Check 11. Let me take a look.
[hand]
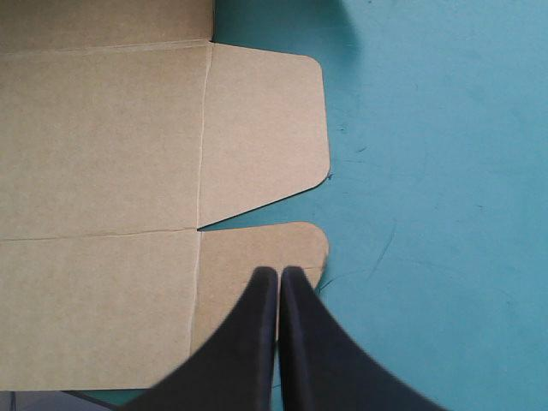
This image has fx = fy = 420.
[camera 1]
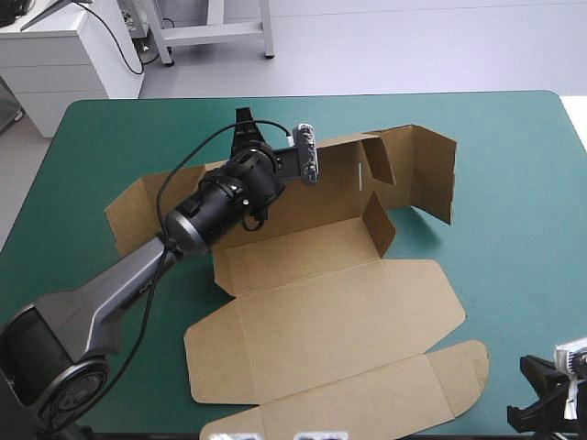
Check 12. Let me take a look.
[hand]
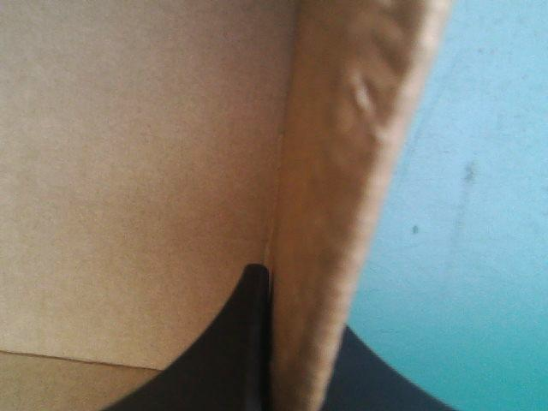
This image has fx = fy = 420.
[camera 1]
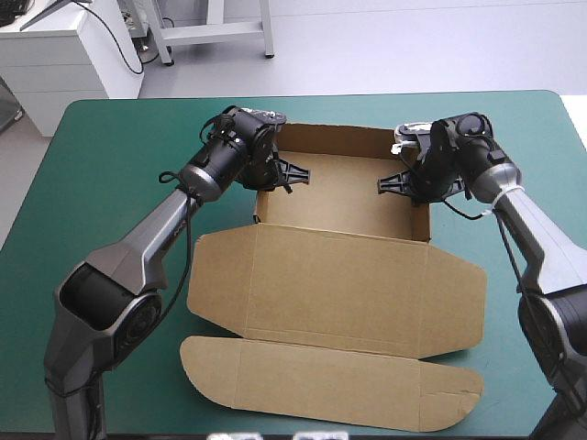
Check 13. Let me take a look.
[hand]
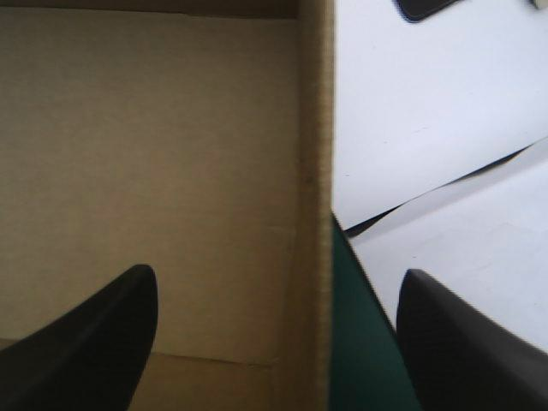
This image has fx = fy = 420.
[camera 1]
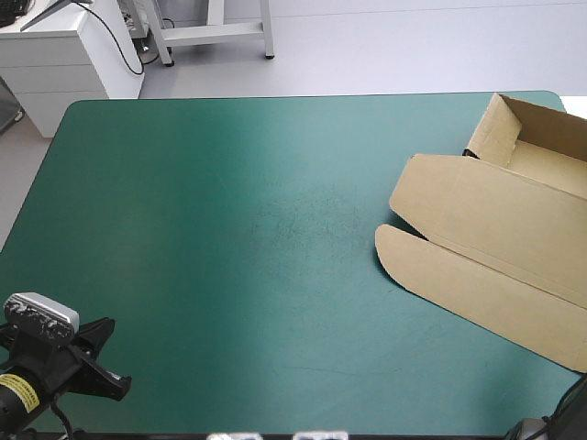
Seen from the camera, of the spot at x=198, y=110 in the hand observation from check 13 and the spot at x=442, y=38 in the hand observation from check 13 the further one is the spot at x=442, y=38 in the hand observation from check 13.
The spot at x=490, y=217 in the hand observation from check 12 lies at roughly 21 cm from the camera.
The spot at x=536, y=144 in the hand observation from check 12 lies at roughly 21 cm from the camera.
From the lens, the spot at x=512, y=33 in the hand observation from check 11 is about 35 cm away.
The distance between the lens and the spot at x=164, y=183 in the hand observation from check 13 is 23 cm.
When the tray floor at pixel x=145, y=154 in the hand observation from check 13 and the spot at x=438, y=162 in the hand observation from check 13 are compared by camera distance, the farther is the spot at x=438, y=162 in the hand observation from check 13.
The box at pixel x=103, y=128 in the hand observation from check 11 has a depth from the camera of 34 cm.
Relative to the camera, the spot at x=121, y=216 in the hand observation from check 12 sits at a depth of 21 cm.
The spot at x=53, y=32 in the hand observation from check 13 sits 24 cm from the camera.
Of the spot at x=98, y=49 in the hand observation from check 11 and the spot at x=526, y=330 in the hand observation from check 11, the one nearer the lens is the spot at x=526, y=330 in the hand observation from check 11.
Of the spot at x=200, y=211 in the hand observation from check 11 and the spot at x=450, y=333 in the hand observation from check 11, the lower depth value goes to the spot at x=450, y=333 in the hand observation from check 11.
